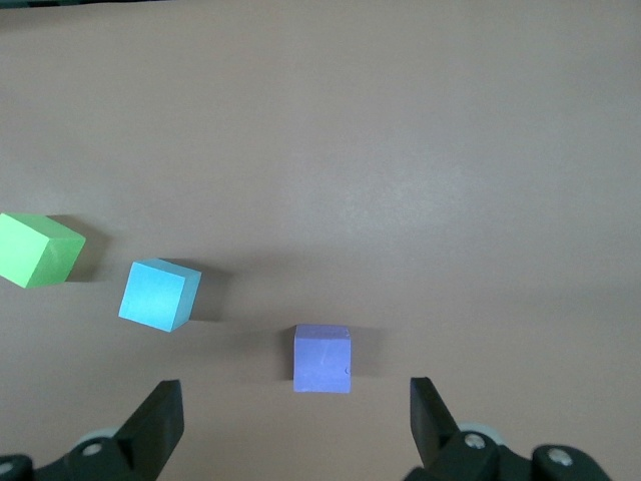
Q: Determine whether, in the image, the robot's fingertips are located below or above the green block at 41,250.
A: below
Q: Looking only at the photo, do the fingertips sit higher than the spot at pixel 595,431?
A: yes
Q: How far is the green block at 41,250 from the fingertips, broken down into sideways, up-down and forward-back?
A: left 28.6 centimeters, then up 2.3 centimeters, then forward 25.1 centimeters
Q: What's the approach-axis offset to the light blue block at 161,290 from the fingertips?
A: 24.4 centimeters
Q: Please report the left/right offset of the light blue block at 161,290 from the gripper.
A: left 15.7 centimeters
